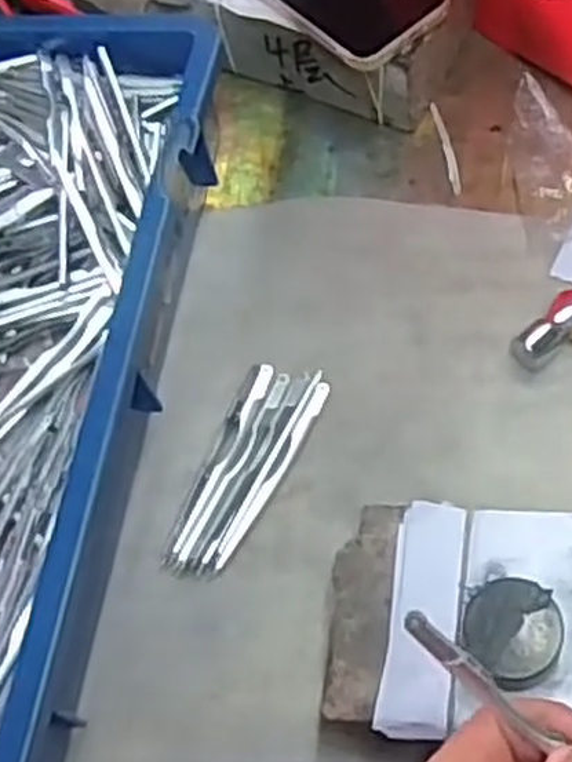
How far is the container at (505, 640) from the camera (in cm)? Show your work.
Edges: (511, 577), (511, 691)
Actual size ≈ 4.4 cm
Apparent size = 691 − 577 = 114 px
Focal length ≈ 950 px
Depth = focal length × actual size / apparent size = 950 × 4.4 / 114 = 36.7 cm
